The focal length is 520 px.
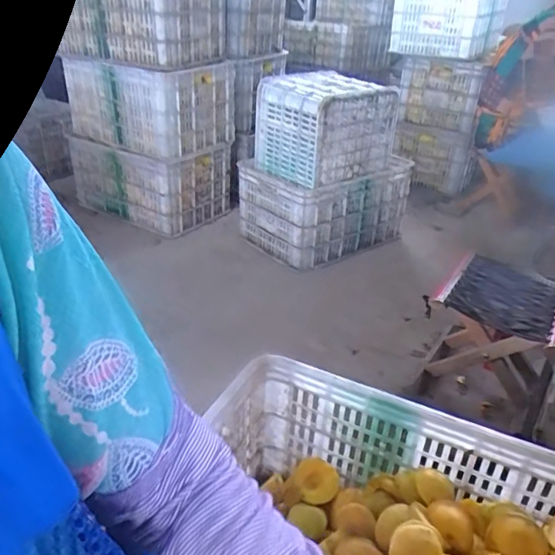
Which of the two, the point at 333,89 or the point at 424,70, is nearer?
the point at 333,89

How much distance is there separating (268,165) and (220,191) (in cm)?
34.5

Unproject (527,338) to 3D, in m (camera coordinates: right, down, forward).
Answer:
(0.484, 0.118, 0.997)

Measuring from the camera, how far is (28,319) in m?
0.22

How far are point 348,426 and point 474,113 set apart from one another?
1.60 meters

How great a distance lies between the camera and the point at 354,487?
2.774ft

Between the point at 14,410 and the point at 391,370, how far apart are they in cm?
116.1

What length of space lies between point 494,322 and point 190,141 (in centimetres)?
112.1

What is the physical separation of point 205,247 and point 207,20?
28.49 inches

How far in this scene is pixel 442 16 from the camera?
196.1 centimetres

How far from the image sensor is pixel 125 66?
158.8cm

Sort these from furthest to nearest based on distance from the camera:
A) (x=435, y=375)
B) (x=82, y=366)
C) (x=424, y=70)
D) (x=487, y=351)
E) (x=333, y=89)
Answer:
(x=424, y=70)
(x=333, y=89)
(x=435, y=375)
(x=487, y=351)
(x=82, y=366)

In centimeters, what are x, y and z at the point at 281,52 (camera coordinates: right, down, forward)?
(1.6, -86.9, 198.9)

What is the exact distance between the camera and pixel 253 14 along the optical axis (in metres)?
1.79

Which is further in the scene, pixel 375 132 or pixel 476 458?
pixel 375 132

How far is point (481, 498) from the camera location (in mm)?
739

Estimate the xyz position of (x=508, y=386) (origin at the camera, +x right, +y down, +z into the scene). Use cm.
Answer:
(51.1, 24.0, 114.0)

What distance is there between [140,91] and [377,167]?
2.596 ft

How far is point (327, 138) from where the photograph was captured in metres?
1.45

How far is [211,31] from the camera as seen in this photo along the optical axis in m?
1.64

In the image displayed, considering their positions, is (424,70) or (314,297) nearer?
(314,297)

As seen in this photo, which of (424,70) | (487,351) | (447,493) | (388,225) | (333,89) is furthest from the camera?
(424,70)

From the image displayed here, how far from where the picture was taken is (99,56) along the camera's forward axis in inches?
63.69
